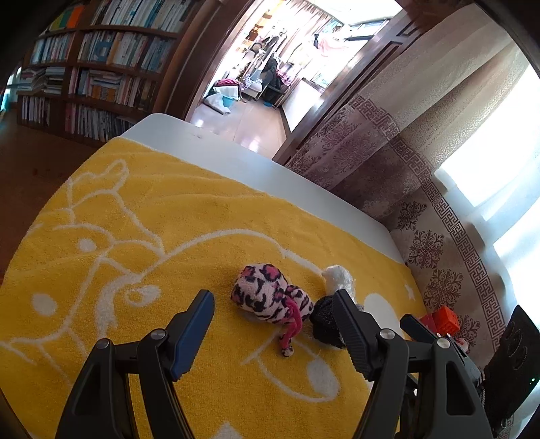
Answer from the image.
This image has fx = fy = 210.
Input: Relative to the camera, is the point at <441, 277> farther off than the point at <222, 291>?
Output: yes
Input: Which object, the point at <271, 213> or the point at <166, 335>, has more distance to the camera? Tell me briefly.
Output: The point at <271, 213>.
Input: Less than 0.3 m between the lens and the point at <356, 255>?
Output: no
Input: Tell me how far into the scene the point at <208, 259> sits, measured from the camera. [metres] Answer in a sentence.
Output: It's about 0.206 m away.
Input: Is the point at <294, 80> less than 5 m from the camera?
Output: yes
